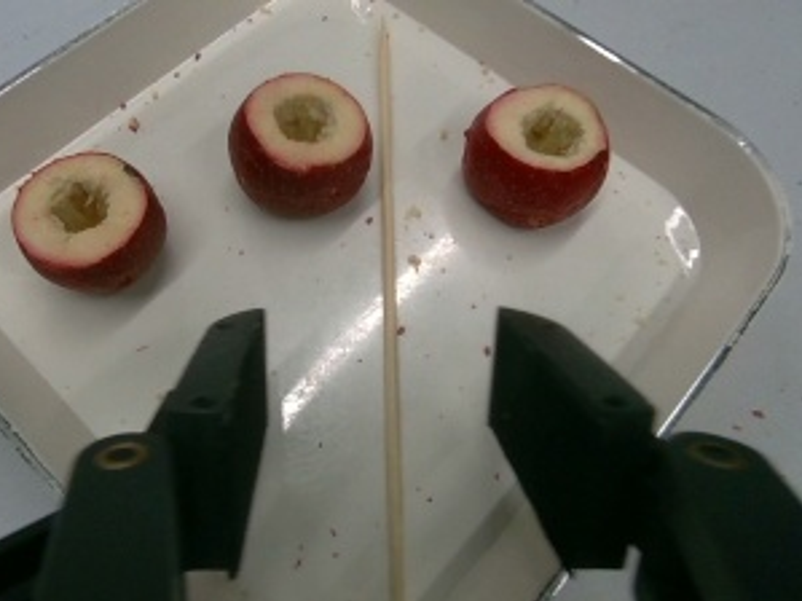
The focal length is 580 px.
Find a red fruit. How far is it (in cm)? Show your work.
Position in the image: (87, 213)
Opposite edges: (37, 171), (141, 276)
Apparent size = sqrt((141 - 37)^2 + (276 - 171)^2) = 148 px
Real size: about 3.0 cm
Distance = focal length * real size / apparent size = 580 * 3.0 / 148 = 11.8 cm
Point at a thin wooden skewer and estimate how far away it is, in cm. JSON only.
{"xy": [392, 403], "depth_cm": 12.0}
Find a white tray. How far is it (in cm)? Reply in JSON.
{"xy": [653, 275], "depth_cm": 13.2}
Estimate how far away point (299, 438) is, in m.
0.12
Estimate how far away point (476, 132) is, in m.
0.13
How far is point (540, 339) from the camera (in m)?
0.08
